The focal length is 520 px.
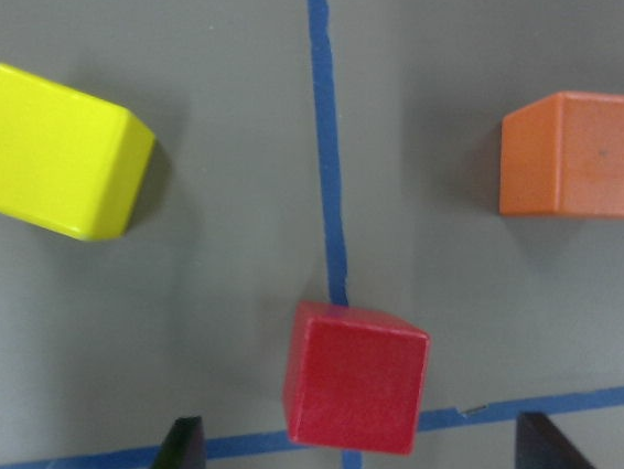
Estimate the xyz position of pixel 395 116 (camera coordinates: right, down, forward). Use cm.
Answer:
(3.7, -5.3, 23.0)

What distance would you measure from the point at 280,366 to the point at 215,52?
0.141 meters

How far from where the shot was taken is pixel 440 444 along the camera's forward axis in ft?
0.803

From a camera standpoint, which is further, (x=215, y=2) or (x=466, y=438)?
(x=466, y=438)

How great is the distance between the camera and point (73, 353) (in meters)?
0.227

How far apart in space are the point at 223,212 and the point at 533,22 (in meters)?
0.163

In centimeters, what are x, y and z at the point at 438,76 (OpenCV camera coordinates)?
(5.6, -7.0, 23.0)

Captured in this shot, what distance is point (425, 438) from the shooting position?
0.244m

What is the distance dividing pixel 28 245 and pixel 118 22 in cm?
10.1

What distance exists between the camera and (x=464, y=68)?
231 millimetres

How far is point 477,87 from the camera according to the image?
0.232 m

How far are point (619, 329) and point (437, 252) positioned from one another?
10.1 cm

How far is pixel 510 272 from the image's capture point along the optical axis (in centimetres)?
24.1

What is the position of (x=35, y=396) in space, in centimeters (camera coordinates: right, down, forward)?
(-12.1, 7.1, 22.7)

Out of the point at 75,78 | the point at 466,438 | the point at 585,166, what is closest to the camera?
the point at 585,166

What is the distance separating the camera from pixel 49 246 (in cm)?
22.2

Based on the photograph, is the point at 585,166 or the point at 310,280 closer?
the point at 585,166

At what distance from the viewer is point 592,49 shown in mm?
235

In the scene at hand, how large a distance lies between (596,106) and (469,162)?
59 millimetres

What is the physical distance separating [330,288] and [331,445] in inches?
2.78

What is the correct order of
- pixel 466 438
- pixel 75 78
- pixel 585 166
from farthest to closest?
1. pixel 466 438
2. pixel 75 78
3. pixel 585 166

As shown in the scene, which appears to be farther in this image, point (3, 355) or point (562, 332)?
point (562, 332)

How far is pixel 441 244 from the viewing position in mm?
237
